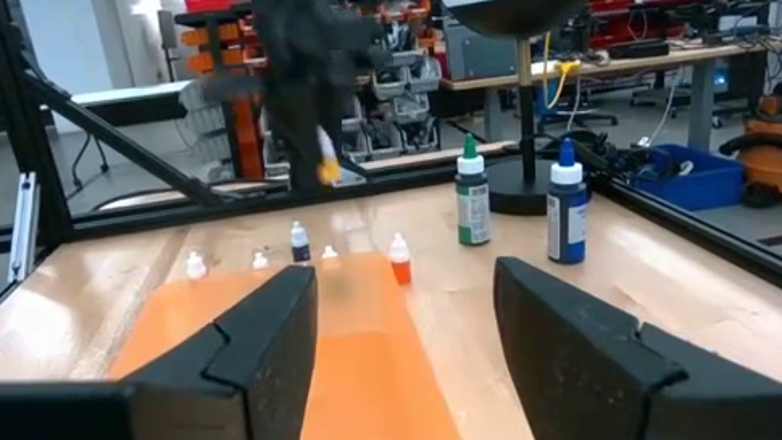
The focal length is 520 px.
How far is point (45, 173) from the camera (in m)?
0.703
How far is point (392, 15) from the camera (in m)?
2.266
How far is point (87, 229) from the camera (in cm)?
74.6
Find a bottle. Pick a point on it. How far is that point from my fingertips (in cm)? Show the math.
Where the fingertips would meet: pixel (408, 274), depth ~ 10.9 cm
Bottle: pixel (568, 190), depth ~ 48.0 cm
Forward = object depth - fingertip depth = 48.0 - 10.9 = 37.1 cm
Right of the fingertips ~ 18.5 cm
Down from the fingertips ~ -1.4 cm
Distance = sqrt(forward**2 + right**2 + down**2) = sqrt(37.1**2 + 18.5**2 + (-1.4)**2) = 41.5 cm
